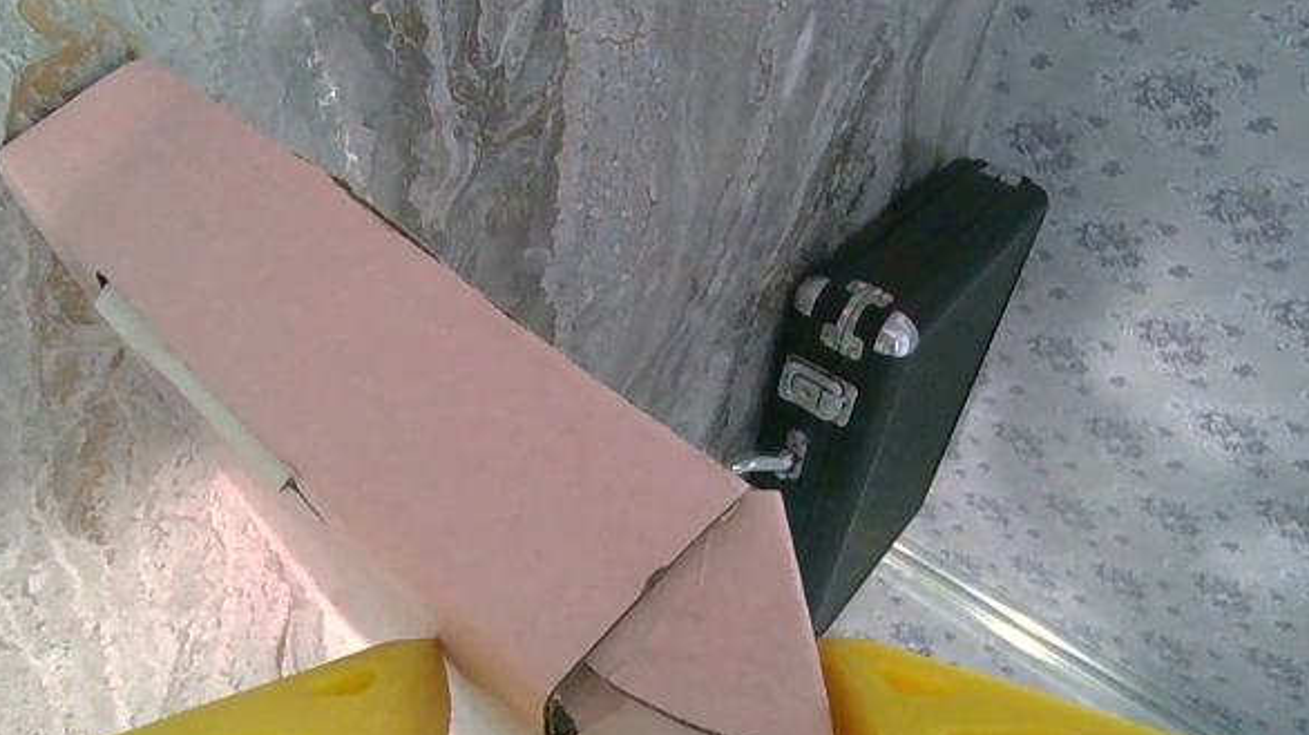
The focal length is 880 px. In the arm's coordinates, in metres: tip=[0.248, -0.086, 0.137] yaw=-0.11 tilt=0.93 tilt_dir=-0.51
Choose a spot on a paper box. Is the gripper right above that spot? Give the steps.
Paper box: pixel (461, 488)
Going straight down, the gripper lands at: (622, 684)
Offset right in the picture: about 0.000 m
Offset up in the picture: about 0.017 m
Picture right, in the arm's axes = (cos(yaw), sin(yaw)) = (cos(-0.11), sin(-0.11)) = (0.994, -0.110)
Picture up, in the arm's axes = (-sin(yaw), cos(yaw)) = (0.110, 0.994)
Move = offset right * picture right + offset up * picture up = 0.000 * (0.994, -0.110) + 0.017 * (0.110, 0.994) = (0.002, 0.017) m
New position = tip + move = (0.248, -0.086) + (0.002, 0.017) = (0.250, -0.069) m
Length of the move = sqrt(0.002^2 + 0.017^2) = 0.017 m
Lined up (within 0.02 m)? 0.017 < 0.02, so yes
